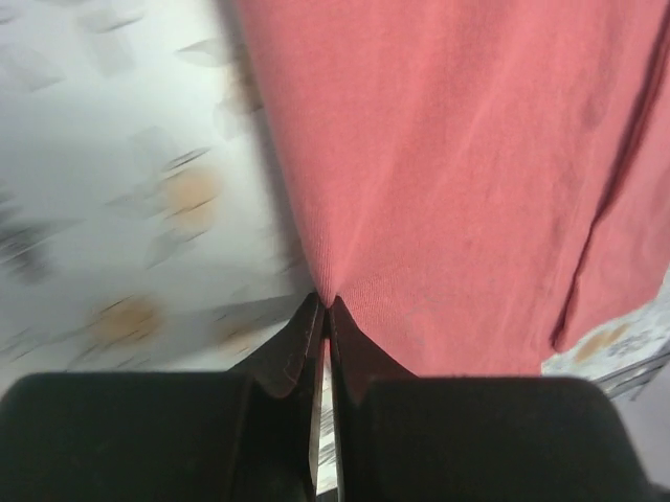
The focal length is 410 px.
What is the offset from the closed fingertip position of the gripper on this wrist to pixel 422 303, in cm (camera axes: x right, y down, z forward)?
(4.4, 0.4, 3.2)

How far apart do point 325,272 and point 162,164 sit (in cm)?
6.1

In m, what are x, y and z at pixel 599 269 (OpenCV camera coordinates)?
(0.169, 0.009, 0.251)

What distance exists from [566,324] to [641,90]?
0.513 feet

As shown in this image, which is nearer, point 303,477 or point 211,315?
point 303,477

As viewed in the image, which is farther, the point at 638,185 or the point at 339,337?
the point at 638,185

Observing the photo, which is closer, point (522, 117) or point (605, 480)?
point (605, 480)

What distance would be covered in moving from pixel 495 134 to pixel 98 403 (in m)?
0.150

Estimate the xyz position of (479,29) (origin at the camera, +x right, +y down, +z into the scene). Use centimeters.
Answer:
(4.5, -6.5, 11.8)

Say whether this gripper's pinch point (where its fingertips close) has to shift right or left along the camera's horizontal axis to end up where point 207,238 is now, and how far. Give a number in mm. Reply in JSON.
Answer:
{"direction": "left", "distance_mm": 32}

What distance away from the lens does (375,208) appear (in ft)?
0.447

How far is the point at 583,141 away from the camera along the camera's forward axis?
6.82 inches

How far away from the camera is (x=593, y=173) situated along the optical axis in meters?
0.191

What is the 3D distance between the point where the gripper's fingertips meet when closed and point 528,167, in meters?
0.100

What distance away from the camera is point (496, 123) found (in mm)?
144

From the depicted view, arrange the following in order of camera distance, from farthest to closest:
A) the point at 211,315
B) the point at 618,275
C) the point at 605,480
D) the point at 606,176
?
the point at 618,275 > the point at 606,176 > the point at 211,315 > the point at 605,480

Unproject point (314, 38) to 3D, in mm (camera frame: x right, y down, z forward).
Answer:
(-3, -51, 97)

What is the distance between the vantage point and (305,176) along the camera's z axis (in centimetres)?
11.6

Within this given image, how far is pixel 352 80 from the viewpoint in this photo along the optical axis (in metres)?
0.107

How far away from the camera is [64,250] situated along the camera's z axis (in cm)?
9.8

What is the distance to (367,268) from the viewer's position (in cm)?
15.1

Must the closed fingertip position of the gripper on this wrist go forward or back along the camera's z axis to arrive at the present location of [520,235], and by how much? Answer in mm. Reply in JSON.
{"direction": "forward", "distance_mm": 42}

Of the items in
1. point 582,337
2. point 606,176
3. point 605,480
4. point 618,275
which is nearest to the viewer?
point 605,480

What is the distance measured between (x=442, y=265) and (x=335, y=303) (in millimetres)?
63

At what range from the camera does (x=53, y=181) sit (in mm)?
89

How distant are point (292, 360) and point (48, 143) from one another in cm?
6.8

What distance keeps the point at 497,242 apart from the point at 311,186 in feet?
0.346
